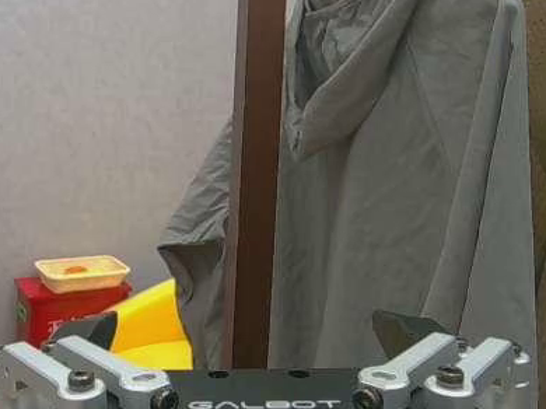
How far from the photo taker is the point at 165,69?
1775mm

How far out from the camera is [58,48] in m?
1.571

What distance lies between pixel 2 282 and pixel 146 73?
80.1cm

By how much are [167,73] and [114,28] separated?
0.219 m

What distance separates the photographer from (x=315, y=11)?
47.7 cm

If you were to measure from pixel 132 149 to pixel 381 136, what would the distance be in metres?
1.458

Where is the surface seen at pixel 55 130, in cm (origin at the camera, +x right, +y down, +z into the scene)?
(-64.9, -22.0, 158.1)

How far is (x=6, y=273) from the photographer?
1638mm

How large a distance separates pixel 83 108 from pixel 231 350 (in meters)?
1.325

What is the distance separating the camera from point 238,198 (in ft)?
1.550

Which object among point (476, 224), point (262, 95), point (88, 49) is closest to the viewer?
point (476, 224)

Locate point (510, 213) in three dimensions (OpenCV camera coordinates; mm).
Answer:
(135, 5, 329)

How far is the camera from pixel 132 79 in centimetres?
171.3

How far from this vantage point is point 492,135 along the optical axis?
1.103ft

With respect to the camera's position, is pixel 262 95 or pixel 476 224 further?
pixel 262 95

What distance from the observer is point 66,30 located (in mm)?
1577

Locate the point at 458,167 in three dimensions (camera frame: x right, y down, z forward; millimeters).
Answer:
(115, -23, 355)

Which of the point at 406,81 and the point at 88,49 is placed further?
the point at 88,49

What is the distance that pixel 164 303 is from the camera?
177.5cm

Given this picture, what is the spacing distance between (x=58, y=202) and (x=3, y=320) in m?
0.416

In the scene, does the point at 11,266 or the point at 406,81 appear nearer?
the point at 406,81

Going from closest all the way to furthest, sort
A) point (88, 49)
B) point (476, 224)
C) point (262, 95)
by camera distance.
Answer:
1. point (476, 224)
2. point (262, 95)
3. point (88, 49)

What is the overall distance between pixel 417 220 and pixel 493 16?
0.439 feet
